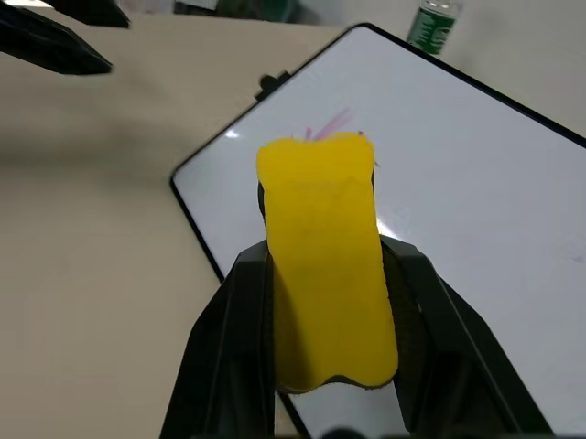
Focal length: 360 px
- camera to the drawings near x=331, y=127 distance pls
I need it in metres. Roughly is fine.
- The depth is 0.25 m.
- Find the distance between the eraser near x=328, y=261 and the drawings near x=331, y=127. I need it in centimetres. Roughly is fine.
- Somewhere around 18 cm.
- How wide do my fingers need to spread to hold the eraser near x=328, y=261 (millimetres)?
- It measures about 25 mm.
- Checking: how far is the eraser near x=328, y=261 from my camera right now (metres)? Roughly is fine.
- About 0.08 m from the camera.
